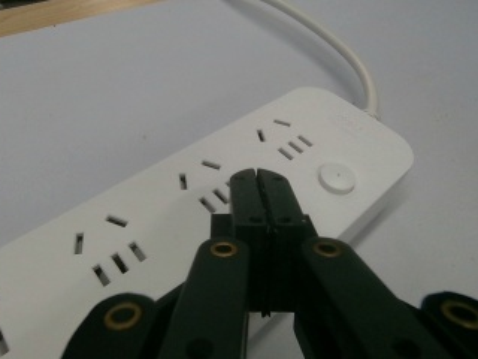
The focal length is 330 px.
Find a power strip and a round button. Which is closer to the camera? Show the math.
Power strip: at (5, 308), depth ≈ 9.1 cm
Round button: at (335, 174), depth ≈ 12.8 cm
Depths: 9.1 < 12.8
Closer: power strip
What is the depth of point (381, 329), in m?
0.051
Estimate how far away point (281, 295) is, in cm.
8.0
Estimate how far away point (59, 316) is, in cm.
9.1
